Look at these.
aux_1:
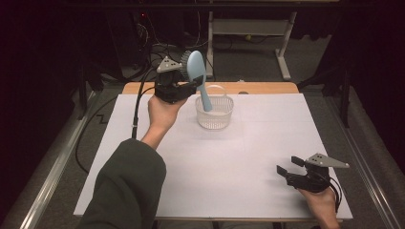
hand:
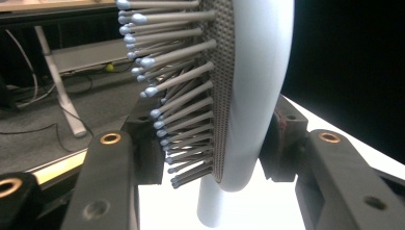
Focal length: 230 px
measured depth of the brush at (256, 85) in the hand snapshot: 7 cm
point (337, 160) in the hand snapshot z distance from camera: 7 cm
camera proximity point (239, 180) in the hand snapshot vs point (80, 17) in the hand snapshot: point (239, 180) in the hand snapshot
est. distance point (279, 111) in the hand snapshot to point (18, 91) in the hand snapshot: 203 cm
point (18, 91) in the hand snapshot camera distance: 158 cm
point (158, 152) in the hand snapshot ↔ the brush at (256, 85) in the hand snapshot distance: 5 cm
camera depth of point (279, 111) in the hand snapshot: 9 cm
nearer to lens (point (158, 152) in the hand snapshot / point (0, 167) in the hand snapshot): point (158, 152) in the hand snapshot
